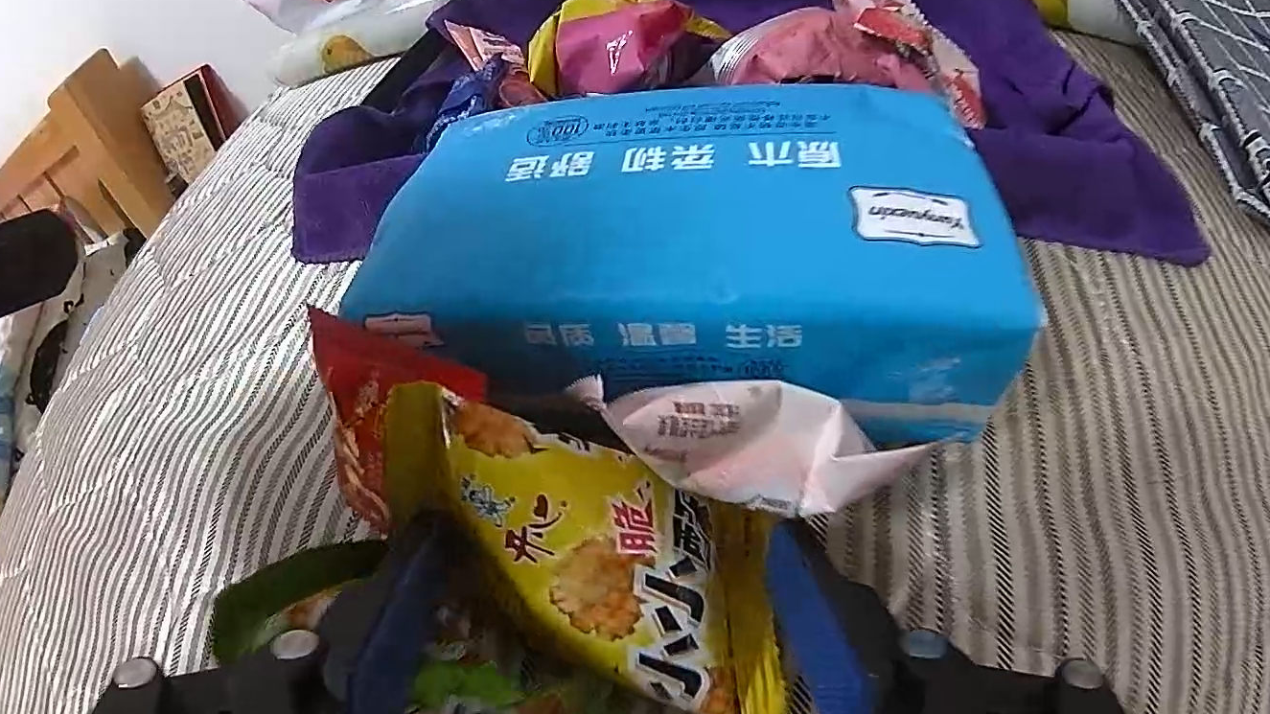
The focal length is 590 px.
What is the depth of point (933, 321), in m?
0.10
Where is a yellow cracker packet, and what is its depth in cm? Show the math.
Pixel: (642, 581)
Edges: (546, 644), (631, 455)
Size in pixels = sqrt((631 - 546)**2 + (644 - 455)**2) = 207 px
True size ~ 3.7 cm
Distance from the camera = focal length * true size / size in pixels = 590 * 3.7 / 207 = 10.5 cm
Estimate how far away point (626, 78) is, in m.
0.19
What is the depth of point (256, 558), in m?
0.16
